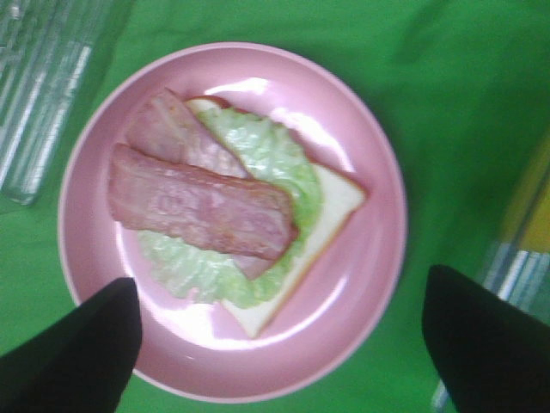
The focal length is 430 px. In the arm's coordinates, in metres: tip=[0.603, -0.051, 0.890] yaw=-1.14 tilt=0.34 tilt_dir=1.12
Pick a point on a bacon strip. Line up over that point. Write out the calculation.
Bacon strip: pixel (220, 212)
Where the gripper would land: (319, 223)
Offset right in the picture ≈ -0.057 m
Offset up in the picture ≈ 0.005 m
Picture right, in the arm's axes = (cos(yaw), sin(yaw)) = (cos(-1.14), sin(-1.14)) = (0.418, -0.909)
Picture up, in the arm's axes = (-sin(yaw), cos(yaw)) = (0.909, 0.418)
Move = offset right · picture right + offset up · picture up = -0.057 · (0.418, -0.909) + 0.005 · (0.909, 0.418) = (-0.019, 0.054) m
Goal = tip + move = (0.603, -0.051) + (-0.019, 0.054) = (0.584, 0.003) m
Distance to move = √((-0.019)² + 0.054²) = 0.057 m
Lined up before moving (within 0.02 m)? 0.057 ≥ 0.02, so no
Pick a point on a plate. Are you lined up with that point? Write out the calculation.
Plate: pixel (198, 354)
Where the gripper would land: (319, 223)
Offset right in the picture ≈ -0.075 m
Offset up in the picture ≈ -0.087 m
Picture right, in the arm's axes = (cos(yaw), sin(yaw)) = (cos(-1.14), sin(-1.14)) = (0.418, -0.909)
Picture up, in the arm's axes = (-sin(yaw), cos(yaw)) = (0.909, 0.418)
Move = offset right · picture right + offset up · picture up = -0.075 · (0.418, -0.909) + (-0.087) · (0.909, 0.418) = (-0.110, 0.032) m
Goal = tip + move = (0.603, -0.051) + (-0.110, 0.032) = (0.493, -0.019) m
Distance to move = √((-0.110)² + 0.032²) = 0.115 m
Lined up (within 0.02 m)? 0.115 ≥ 0.02, so no
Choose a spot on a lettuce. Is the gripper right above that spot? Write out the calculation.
Lettuce: pixel (264, 145)
Where the gripper would land: (319, 223)
Offset right in the picture ≈ -0.033 m
Offset up in the picture ≈ 0.044 m
Picture right, in the arm's axes = (cos(yaw), sin(yaw)) = (cos(-1.14), sin(-1.14)) = (0.418, -0.909)
Picture up, in the arm's axes = (-sin(yaw), cos(yaw)) = (0.909, 0.418)
Move = offset right · picture right + offset up · picture up = -0.033 · (0.418, -0.909) + 0.044 · (0.909, 0.418) = (0.026, 0.048) m
Goal = tip + move = (0.603, -0.051) + (0.026, 0.048) = (0.629, -0.003) m
Distance to move = √(0.026² + 0.048²) = 0.055 m
Lined up (within 0.02 m)? 0.055 ≥ 0.02, so no
